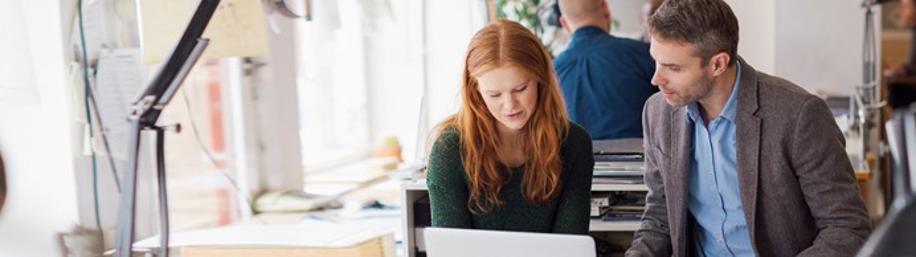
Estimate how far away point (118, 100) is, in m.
2.65
